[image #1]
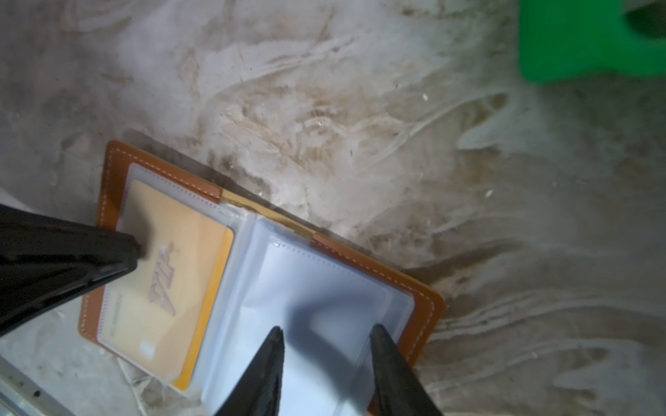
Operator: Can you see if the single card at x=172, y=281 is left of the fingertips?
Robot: Yes.
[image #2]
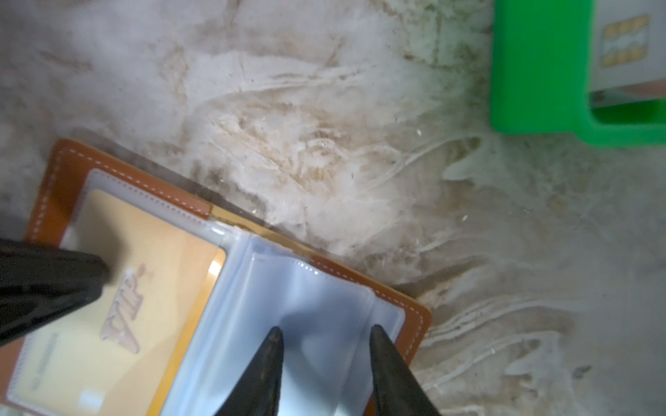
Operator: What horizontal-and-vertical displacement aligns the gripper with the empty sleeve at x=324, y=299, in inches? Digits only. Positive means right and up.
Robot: [+0.0, +0.6]
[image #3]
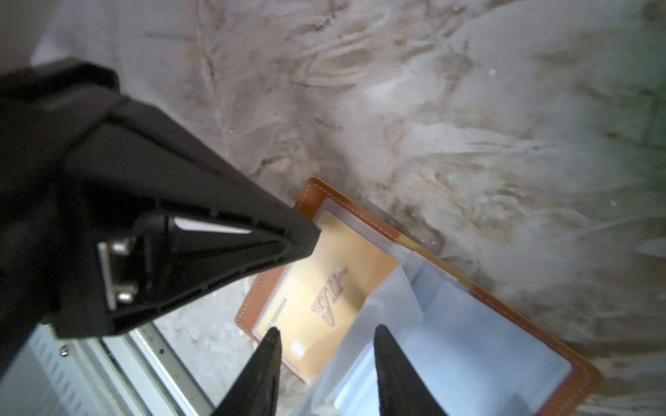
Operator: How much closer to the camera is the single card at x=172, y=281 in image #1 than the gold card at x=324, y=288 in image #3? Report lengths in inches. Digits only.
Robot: 1.1
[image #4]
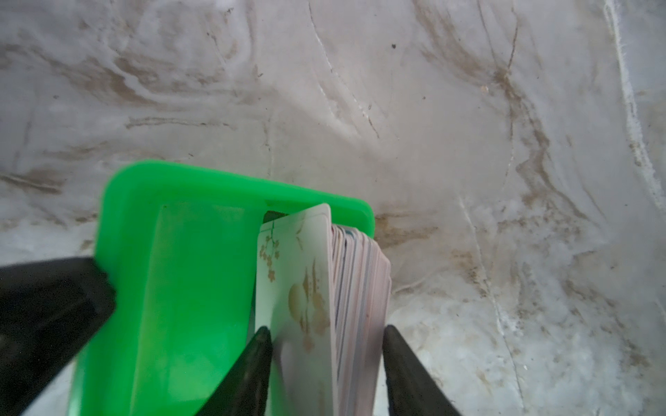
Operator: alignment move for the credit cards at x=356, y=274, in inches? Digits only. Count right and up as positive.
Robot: [+0.4, +1.2]
